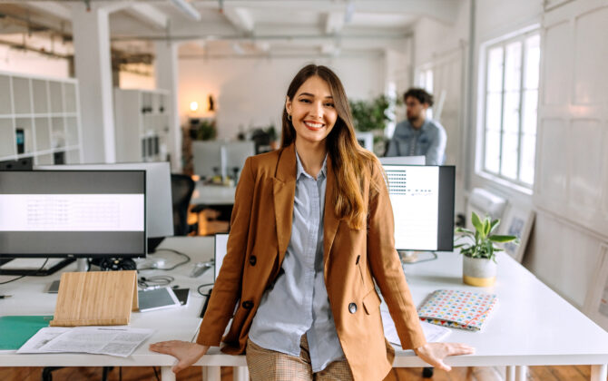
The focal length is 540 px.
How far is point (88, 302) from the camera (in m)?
1.82
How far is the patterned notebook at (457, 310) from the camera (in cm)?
188.4
